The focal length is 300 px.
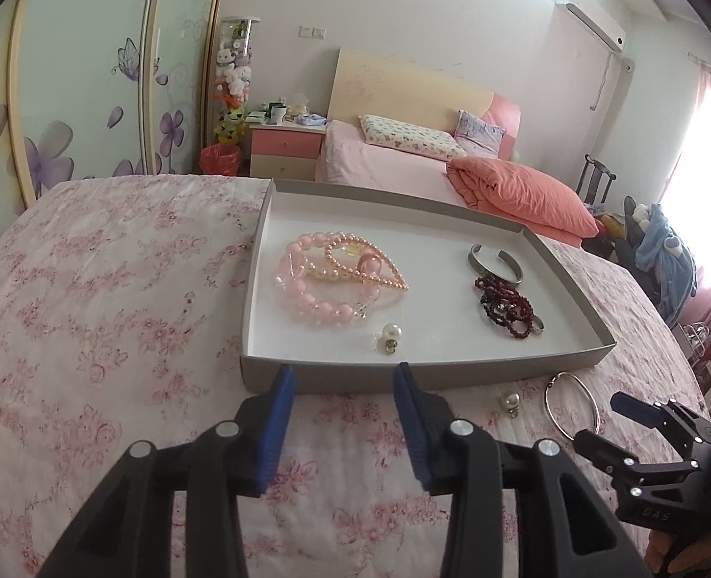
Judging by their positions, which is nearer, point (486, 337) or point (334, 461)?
point (334, 461)

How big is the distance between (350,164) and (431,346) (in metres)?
1.263

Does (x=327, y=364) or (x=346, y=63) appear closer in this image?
(x=327, y=364)

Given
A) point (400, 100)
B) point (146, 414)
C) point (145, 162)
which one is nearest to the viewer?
point (146, 414)

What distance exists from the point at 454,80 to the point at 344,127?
0.917 meters

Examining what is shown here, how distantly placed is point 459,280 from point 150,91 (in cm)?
147.9

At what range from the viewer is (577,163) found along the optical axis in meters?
2.260

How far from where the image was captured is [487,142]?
189.8 centimetres

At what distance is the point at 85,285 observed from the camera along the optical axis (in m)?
0.170

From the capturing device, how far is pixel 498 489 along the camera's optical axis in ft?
0.164

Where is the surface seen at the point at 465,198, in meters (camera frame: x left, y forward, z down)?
(-0.516, 1.302, -0.424)

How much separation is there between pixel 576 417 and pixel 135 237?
0.420 metres

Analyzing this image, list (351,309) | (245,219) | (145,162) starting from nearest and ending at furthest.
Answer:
1. (351,309)
2. (245,219)
3. (145,162)

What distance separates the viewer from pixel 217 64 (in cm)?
134.8

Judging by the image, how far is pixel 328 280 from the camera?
23.1 cm

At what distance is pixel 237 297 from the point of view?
202 millimetres

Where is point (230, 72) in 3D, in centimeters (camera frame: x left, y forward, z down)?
(75.7, 139.3, -135.4)

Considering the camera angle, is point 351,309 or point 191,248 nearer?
point 351,309

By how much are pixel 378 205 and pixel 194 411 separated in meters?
0.260

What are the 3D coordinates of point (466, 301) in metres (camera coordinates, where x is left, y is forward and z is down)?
(-0.097, 0.253, 0.010)

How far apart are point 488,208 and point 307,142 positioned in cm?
114.9

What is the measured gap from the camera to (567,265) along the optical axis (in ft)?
1.277

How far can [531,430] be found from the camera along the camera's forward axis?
169 mm
